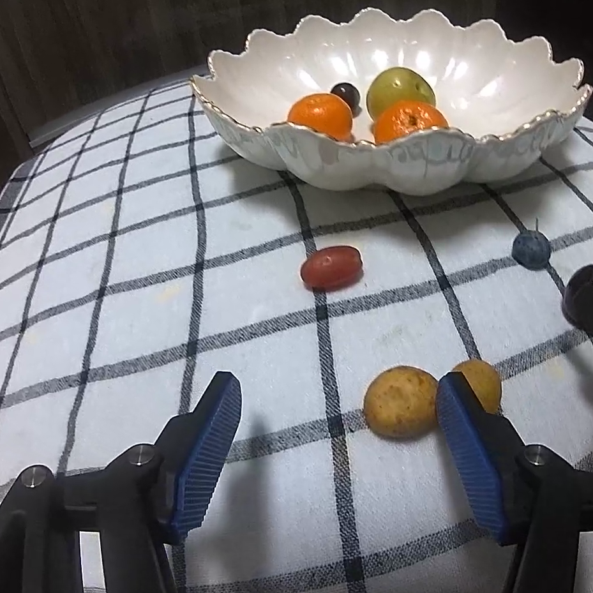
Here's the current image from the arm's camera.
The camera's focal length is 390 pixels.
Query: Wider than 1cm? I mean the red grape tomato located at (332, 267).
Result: Yes
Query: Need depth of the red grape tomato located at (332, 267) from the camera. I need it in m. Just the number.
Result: 0.181
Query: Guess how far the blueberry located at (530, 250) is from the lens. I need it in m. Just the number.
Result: 0.181
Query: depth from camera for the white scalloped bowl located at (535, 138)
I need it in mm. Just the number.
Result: 167
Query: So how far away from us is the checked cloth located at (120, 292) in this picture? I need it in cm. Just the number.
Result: 19.3
